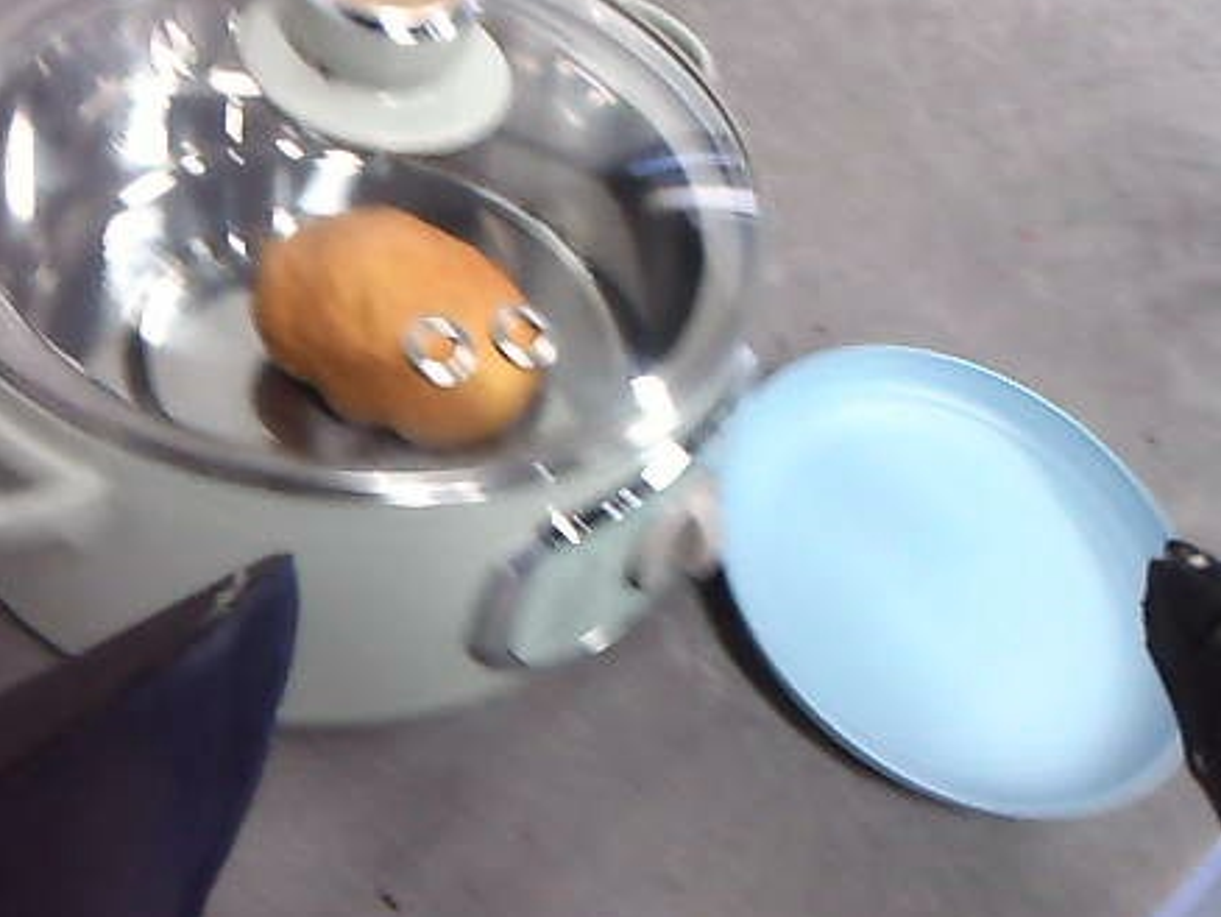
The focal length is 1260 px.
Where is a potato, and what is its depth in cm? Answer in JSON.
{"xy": [394, 324], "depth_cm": 36.7}
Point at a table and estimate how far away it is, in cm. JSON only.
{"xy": [988, 82], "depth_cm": 75.8}
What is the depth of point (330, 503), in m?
0.291
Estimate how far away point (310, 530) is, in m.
0.295
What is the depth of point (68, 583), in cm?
32.5
